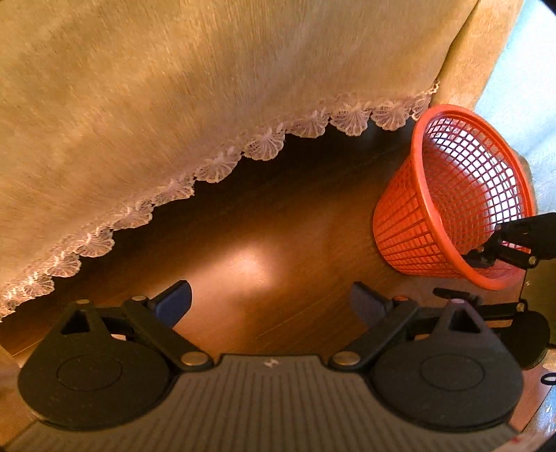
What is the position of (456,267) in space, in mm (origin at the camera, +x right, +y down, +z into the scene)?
(152, 38, 167)

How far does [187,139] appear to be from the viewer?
17.7cm

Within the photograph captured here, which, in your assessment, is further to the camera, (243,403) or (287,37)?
(287,37)

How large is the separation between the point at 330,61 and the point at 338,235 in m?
0.220

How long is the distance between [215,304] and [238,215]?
0.116 m

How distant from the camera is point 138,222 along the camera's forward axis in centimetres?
25.2

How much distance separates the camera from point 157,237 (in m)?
0.312

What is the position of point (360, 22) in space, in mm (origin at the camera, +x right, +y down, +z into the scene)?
(60, -132, 126)

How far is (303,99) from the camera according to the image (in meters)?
0.204

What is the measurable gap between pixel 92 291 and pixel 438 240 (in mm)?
408

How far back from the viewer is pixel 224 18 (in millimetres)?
95

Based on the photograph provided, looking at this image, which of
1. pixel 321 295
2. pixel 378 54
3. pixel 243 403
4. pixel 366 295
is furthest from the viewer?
pixel 321 295

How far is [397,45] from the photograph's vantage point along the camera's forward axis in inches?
6.04

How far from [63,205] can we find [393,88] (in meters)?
0.311

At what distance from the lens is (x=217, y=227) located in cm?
32.2

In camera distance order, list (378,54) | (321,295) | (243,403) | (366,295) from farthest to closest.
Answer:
(321,295)
(378,54)
(366,295)
(243,403)

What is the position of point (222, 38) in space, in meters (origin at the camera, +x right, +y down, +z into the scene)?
(-0.025, -0.094, 0.107)

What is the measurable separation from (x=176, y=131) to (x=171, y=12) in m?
0.090

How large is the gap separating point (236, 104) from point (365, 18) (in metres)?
0.112

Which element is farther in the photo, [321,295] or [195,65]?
[321,295]

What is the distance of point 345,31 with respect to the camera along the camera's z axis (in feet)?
0.433

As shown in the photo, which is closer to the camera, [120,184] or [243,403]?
[243,403]

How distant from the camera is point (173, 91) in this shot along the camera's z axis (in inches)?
4.87
